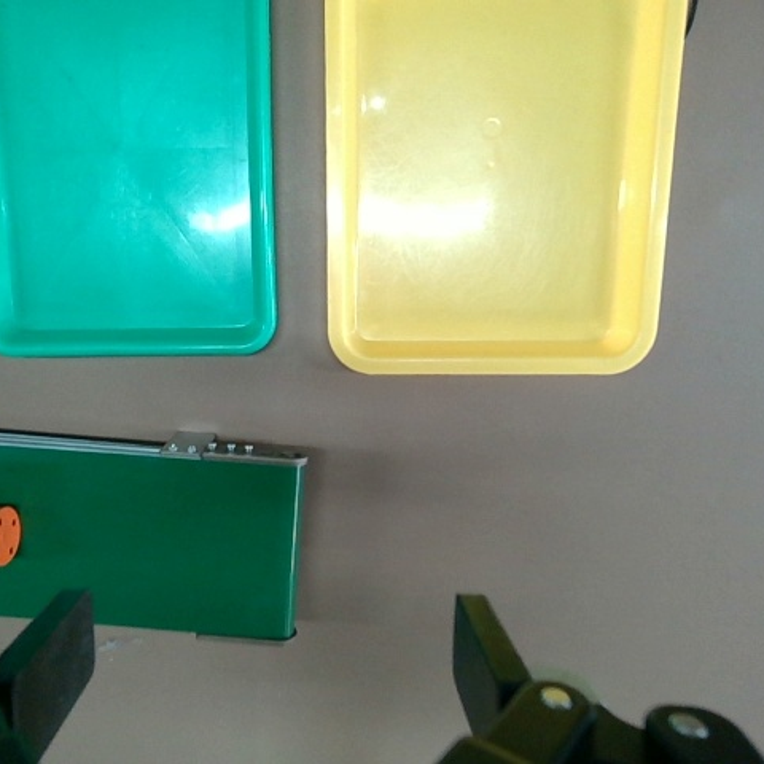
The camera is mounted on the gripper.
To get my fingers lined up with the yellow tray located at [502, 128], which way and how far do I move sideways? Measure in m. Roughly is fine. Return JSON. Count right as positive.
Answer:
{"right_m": 0.16}
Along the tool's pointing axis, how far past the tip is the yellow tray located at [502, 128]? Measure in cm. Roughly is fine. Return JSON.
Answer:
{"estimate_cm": 35}
